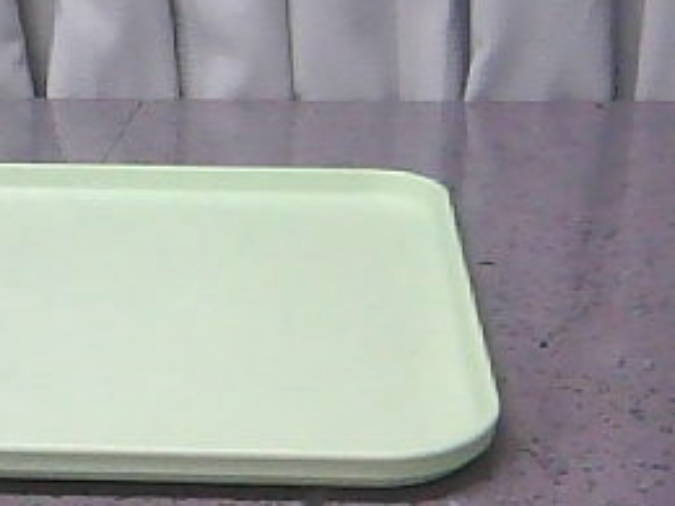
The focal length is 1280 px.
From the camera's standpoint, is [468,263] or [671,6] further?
[671,6]

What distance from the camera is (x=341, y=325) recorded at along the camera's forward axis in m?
0.436

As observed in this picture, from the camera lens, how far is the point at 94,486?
0.337m

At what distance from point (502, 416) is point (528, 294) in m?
0.099

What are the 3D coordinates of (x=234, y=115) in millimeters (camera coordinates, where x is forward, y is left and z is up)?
(731, 59, 79)

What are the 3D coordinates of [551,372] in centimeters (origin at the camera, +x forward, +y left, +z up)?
(40.8, -6.8, -3.8)

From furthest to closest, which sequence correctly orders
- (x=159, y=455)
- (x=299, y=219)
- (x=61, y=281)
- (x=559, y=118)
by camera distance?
(x=559, y=118)
(x=299, y=219)
(x=61, y=281)
(x=159, y=455)

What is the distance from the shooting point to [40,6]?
775 millimetres

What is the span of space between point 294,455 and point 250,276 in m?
0.159

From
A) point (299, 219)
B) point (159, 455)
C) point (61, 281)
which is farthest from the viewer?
point (299, 219)

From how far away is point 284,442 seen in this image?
0.357m

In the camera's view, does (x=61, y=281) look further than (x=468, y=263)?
No

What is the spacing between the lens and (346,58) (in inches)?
30.18

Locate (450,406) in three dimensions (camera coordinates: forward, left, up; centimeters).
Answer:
(37.7, -3.3, -4.5)

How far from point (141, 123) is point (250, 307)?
289 millimetres

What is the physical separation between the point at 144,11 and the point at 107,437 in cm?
45.6

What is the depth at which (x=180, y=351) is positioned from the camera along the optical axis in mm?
413

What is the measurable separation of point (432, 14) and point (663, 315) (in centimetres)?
34.1

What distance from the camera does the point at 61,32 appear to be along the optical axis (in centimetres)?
77.1

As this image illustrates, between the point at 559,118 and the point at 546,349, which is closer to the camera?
the point at 546,349

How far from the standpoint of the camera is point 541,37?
750 millimetres

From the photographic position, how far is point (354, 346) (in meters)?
0.420

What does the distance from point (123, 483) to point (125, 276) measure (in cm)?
14.8
